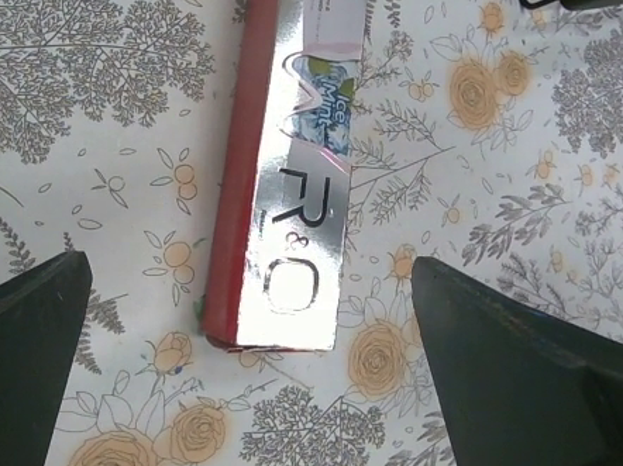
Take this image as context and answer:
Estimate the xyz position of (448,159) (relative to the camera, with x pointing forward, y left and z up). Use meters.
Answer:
(0.338, -0.081, 0.044)

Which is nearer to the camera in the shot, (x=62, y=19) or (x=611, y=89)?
(x=62, y=19)

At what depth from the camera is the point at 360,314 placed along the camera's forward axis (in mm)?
302

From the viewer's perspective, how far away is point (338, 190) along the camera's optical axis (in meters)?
0.245

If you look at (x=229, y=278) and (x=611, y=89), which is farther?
(x=611, y=89)

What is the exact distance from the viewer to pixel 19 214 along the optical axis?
0.210 meters

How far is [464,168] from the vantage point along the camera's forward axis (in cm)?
34.5

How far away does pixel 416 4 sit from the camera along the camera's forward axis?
1.065 ft

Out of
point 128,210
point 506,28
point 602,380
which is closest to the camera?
point 602,380

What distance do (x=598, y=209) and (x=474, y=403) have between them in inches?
13.81

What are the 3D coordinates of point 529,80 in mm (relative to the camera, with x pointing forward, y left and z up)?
(378, -144, 102)

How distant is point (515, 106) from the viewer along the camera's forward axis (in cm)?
37.0

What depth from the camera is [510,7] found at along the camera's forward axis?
0.369 m

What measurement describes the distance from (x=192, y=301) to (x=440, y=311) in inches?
5.71

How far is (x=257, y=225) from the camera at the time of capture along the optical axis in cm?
22.4

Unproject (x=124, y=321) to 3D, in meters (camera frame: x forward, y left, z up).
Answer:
(0.234, 0.081, -0.038)

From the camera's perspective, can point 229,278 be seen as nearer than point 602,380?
No

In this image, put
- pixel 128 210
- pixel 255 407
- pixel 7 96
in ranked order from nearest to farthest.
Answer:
pixel 7 96 < pixel 128 210 < pixel 255 407

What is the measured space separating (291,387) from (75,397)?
0.104m

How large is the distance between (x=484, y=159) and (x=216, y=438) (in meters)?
0.228

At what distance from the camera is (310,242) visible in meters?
0.238

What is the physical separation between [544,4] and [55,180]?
322 mm
